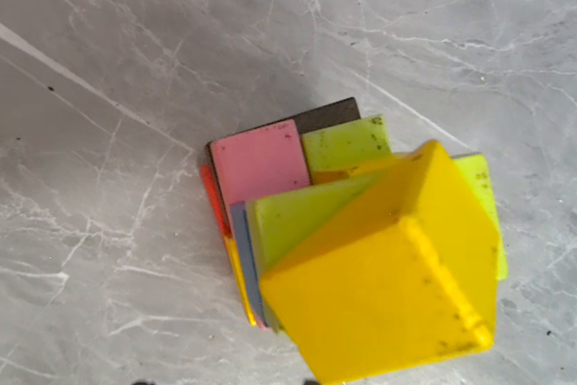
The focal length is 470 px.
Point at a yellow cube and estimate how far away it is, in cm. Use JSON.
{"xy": [379, 293], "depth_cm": 9.1}
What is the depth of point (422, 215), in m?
0.086
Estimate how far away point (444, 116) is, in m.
0.215
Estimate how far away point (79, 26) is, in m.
0.196
